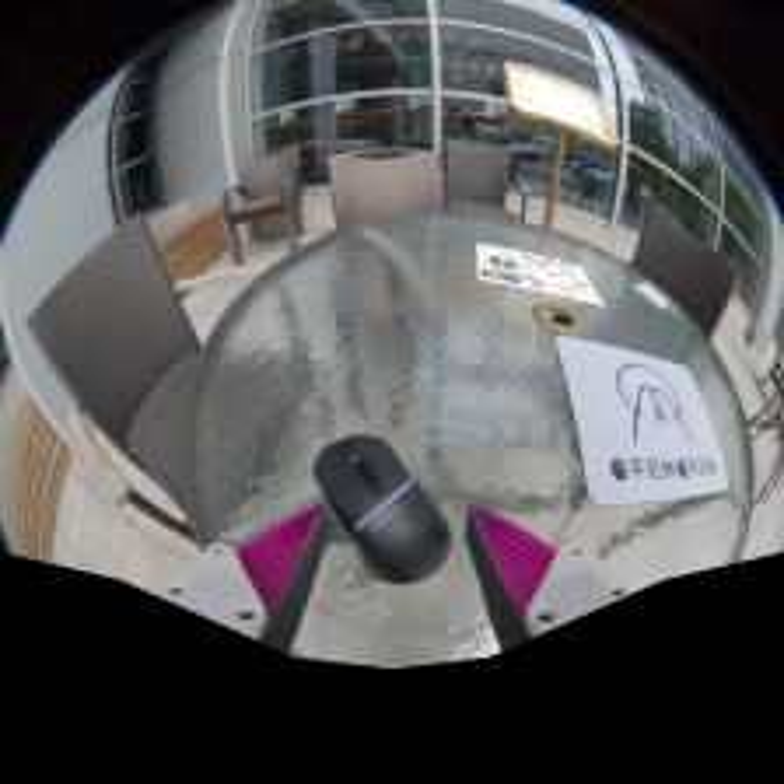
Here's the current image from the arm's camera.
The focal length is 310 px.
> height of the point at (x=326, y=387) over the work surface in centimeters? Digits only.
0.0
